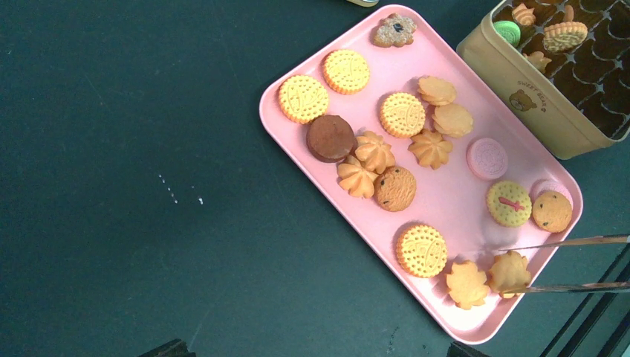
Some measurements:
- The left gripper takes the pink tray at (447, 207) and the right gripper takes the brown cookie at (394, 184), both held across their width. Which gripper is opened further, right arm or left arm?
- Left arm.
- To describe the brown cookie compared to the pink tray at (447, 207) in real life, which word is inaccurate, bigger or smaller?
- Bigger.
